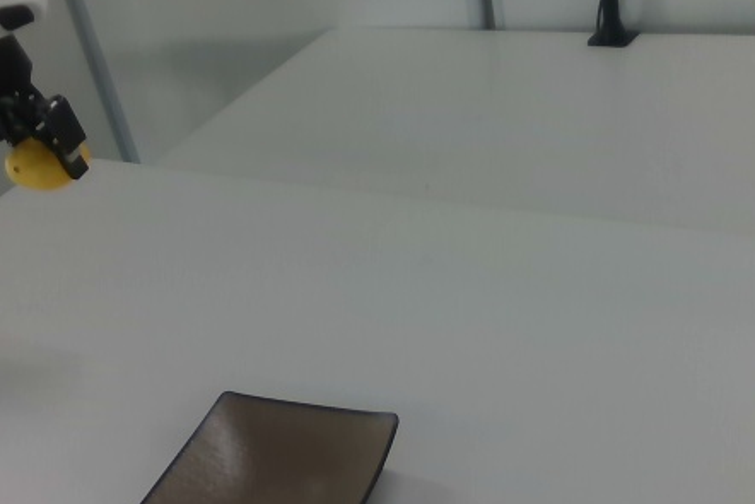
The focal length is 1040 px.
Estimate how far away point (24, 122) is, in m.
1.06
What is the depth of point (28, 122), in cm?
106.6
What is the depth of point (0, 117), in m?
1.08
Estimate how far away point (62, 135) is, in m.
1.06
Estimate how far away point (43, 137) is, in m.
1.07
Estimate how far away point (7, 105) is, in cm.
106.5
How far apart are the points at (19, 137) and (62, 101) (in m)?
0.11
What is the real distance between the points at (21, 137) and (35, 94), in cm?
9.2
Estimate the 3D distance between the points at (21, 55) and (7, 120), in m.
0.09
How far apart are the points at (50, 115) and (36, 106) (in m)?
0.03
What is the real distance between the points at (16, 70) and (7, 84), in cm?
1.6
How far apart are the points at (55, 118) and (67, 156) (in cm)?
6.3
